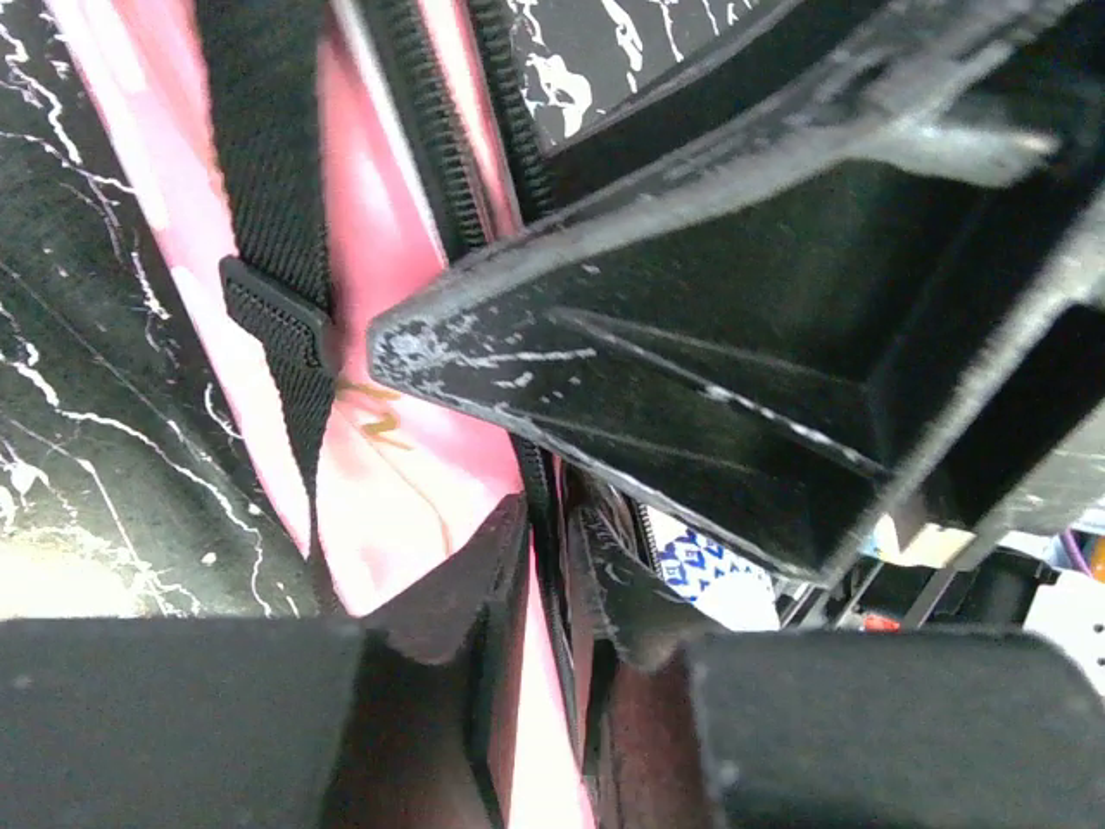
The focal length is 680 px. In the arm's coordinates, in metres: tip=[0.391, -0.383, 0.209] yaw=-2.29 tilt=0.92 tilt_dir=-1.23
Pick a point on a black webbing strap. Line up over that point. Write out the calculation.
Black webbing strap: pixel (282, 159)
Going straight down, the gripper lands at: (546, 508)
Gap right in the image ≈ -0.057 m
Gap up in the image ≈ 0.063 m
Image right, in the arm's axes = (cos(yaw), sin(yaw)) = (cos(-2.29), sin(-2.29)) = (-0.659, -0.752)
Image up, in the arm's axes = (-sin(yaw), cos(yaw)) = (0.752, -0.659)
Move = gap right × image right + gap up × image up = -0.057 × (-0.659, -0.752) + 0.063 × (0.752, -0.659) = (0.085, 0.001) m
Goal = tip + move = (0.391, -0.383) + (0.085, 0.001) = (0.476, -0.382) m
Length of the move = √(0.085² + 0.001²) = 0.085 m
Lined up before moving (within 0.02 m)? 0.085 ≥ 0.02, so no
